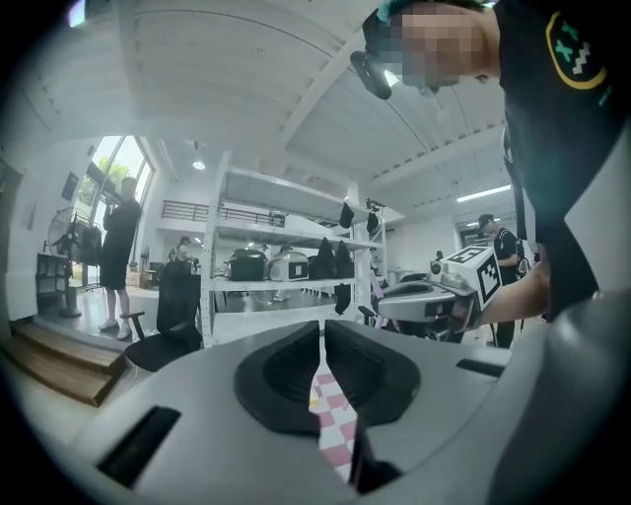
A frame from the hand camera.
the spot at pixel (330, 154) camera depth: 2.08 meters
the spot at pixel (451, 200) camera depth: 3.06 meters
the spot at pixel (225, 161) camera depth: 0.91 meters
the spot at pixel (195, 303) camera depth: 1.05 meters
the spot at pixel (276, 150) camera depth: 1.77 meters
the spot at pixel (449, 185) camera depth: 2.48 meters
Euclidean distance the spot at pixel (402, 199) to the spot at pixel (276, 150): 3.20 meters
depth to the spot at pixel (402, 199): 3.41 meters
